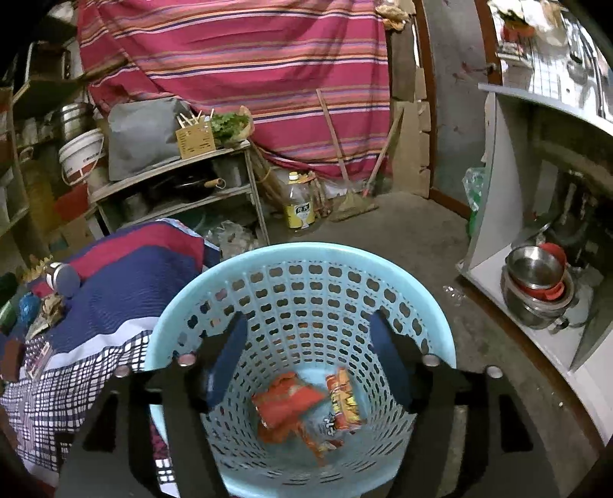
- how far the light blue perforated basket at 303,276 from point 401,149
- Just about 157 centimeters.
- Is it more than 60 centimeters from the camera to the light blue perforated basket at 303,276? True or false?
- false
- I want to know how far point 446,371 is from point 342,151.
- Looks like 149 centimeters.
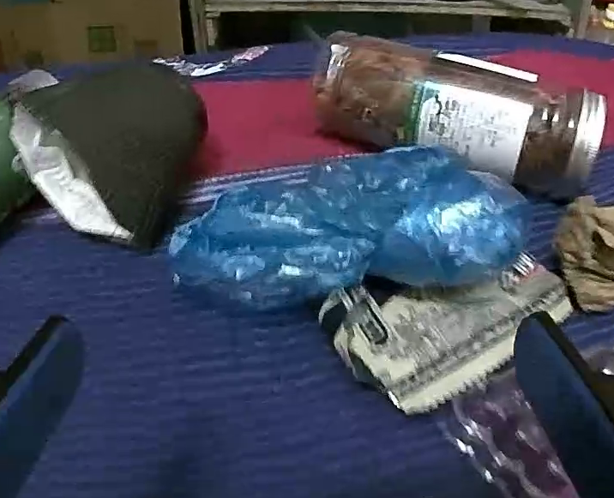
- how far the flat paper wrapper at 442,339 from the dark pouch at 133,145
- Just about 15 centimeters.
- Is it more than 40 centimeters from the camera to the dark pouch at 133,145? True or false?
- false
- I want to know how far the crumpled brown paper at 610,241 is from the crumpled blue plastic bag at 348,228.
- Looks like 11 centimeters.
